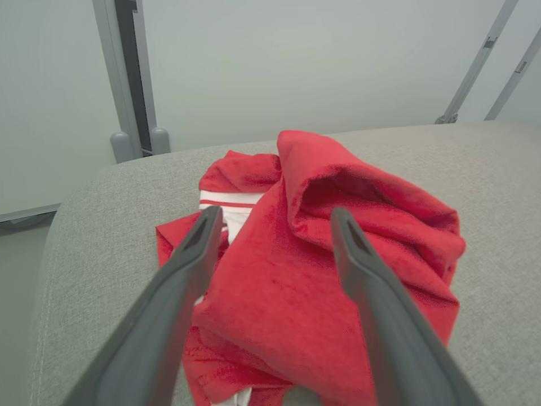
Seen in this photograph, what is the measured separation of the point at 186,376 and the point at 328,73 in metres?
0.72

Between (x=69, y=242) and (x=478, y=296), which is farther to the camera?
(x=69, y=242)

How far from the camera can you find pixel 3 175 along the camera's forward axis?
0.54 metres

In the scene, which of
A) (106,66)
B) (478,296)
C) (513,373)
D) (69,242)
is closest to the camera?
(513,373)

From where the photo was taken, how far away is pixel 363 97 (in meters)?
0.80

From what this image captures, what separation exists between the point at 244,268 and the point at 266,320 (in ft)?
0.09

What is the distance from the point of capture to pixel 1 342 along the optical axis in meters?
0.48

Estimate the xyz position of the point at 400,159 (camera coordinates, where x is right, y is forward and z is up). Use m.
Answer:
(0.188, 0.389, 0.063)

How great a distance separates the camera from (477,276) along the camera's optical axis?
24.3 cm

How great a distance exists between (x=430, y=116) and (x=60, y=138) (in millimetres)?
1115

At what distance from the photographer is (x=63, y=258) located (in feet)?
0.80

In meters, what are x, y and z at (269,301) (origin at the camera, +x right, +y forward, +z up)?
(0.000, 0.136, -0.049)

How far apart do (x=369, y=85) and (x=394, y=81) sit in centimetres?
9.1

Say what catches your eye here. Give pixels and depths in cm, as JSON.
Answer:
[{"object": "clothing", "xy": [314, 253], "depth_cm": 14.6}]

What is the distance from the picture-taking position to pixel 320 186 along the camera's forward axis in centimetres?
15.3

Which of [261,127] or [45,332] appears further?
[261,127]

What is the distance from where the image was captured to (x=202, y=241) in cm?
8.8

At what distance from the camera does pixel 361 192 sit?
0.488 ft
